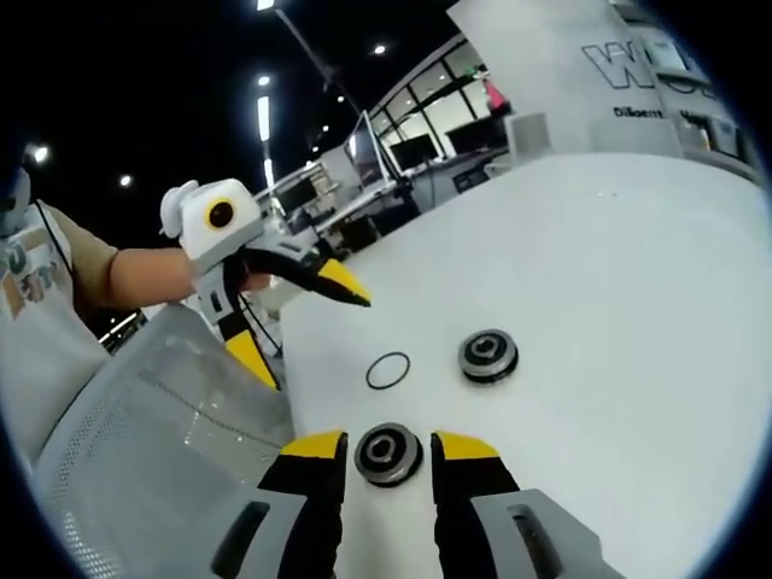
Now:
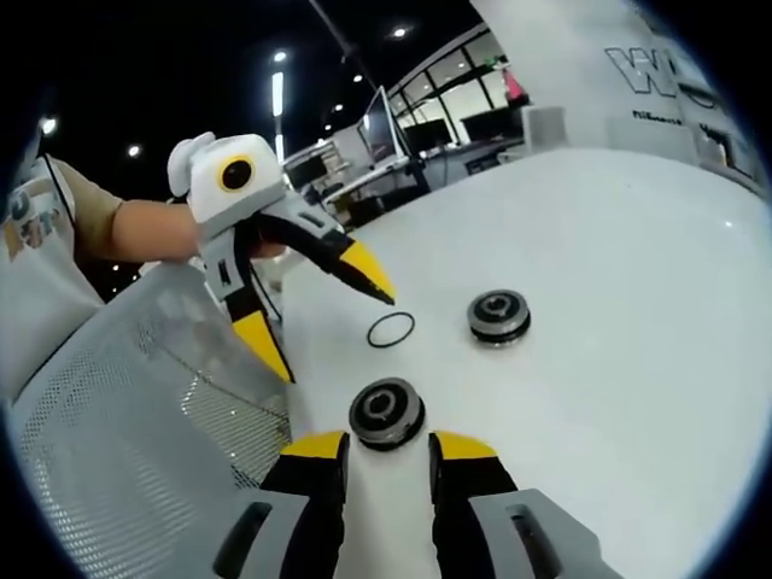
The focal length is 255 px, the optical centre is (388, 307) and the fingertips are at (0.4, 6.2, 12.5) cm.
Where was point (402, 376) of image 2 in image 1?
[399, 422]
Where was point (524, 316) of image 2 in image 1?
[511, 355]
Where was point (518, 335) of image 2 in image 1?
[507, 373]
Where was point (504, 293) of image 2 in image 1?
[492, 334]
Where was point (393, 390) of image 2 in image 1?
[393, 435]
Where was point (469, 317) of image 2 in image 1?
[460, 359]
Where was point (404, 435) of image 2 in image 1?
[405, 474]
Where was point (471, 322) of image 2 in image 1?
[462, 364]
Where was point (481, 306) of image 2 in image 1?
[471, 349]
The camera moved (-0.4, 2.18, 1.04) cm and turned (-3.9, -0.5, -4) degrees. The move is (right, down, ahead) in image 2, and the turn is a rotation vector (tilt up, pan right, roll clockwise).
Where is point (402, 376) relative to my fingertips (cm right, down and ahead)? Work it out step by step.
Same point in image 1: (399, 422)
Lens distortion: too large to triangulate
Depth ≈ 17.0 cm
Right of the camera ≈ 0.9 cm
Down from the camera ≈ 4.8 cm
From the fingertips = (right, down, depth) − fingertips = (0.9, 4.8, 17.0) − (0.4, 6.2, 12.5) = (0.5, -1.4, 4.5) cm
If I closed now, would that point be between the fingertips? no
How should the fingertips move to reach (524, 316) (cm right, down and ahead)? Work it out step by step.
Same point in image 1: (511, 355)
Lens distortion: too large to triangulate
Depth ≈ 14.4 cm
Right of the camera ≈ 8.5 cm
Down from the camera ≈ 0.6 cm
From the fingertips = (right, down, depth) − fingertips = (8.5, 0.6, 14.4) − (0.4, 6.2, 12.5) = (8.1, -5.6, 1.9) cm
If I closed now, would that point be between the fingertips? no
